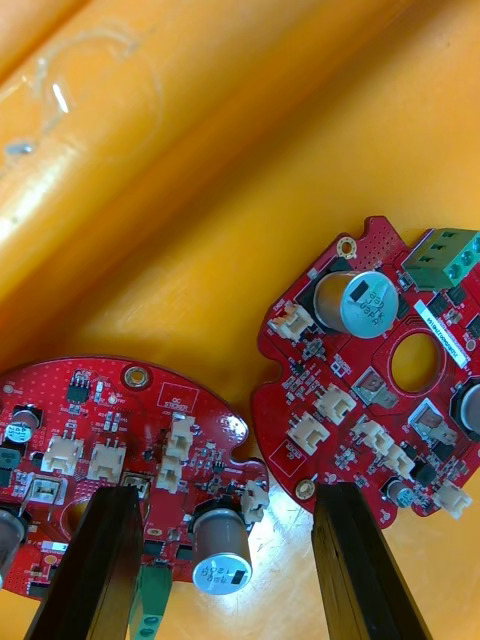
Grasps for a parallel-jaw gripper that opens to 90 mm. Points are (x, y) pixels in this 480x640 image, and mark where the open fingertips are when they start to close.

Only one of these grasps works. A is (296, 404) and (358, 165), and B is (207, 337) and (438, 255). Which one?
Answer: B

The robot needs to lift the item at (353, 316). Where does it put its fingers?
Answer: [[225, 244], [436, 334]]

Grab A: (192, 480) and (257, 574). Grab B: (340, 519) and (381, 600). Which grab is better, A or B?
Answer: A

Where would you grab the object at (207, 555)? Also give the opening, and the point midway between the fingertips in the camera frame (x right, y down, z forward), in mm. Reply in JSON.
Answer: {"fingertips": [[195, 454], [248, 596]], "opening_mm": 61, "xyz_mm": [-2, 68, 119]}

